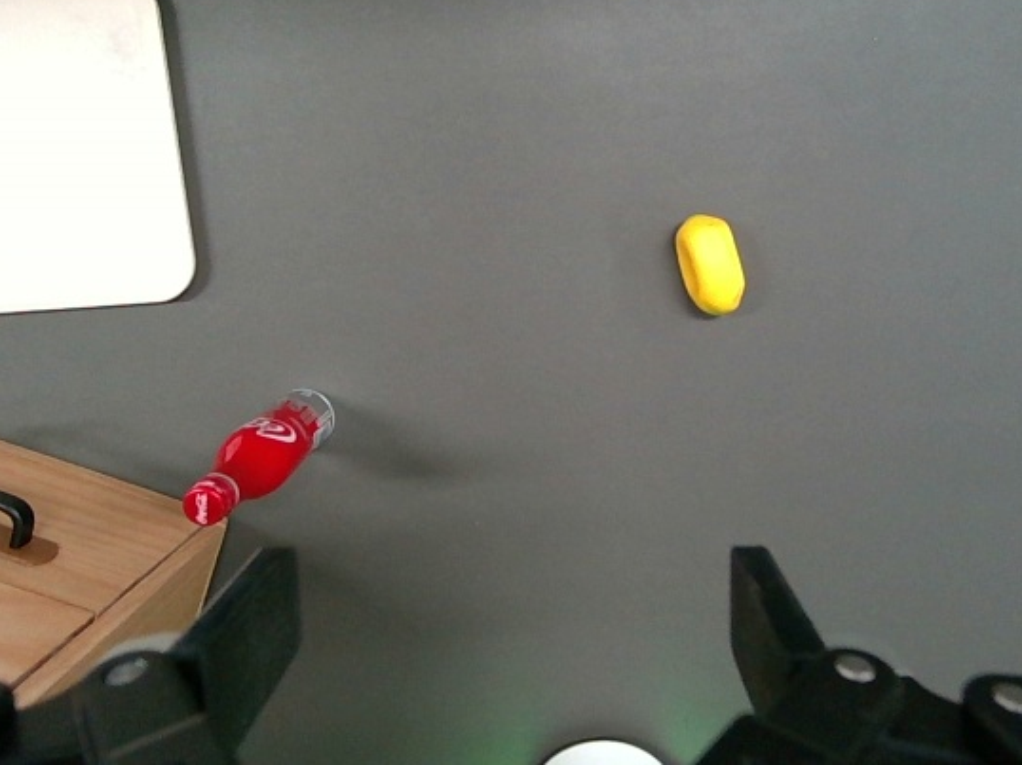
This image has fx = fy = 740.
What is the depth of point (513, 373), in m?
0.634
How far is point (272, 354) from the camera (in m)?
0.628
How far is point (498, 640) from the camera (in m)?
0.674
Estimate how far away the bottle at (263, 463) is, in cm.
55.8
